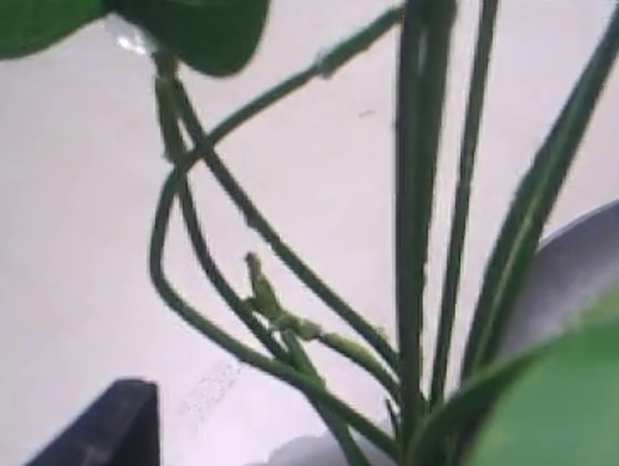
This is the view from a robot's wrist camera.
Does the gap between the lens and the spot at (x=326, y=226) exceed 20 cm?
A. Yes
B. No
A.
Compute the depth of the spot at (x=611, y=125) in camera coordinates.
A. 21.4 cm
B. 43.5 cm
B.
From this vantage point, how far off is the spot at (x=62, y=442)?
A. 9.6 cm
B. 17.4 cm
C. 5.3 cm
A.
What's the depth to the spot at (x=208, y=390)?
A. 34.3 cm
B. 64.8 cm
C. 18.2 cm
A.
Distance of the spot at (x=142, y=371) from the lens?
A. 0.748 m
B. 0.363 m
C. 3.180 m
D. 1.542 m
B.
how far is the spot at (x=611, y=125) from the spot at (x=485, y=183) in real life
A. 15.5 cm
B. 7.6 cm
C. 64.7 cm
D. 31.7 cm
B.
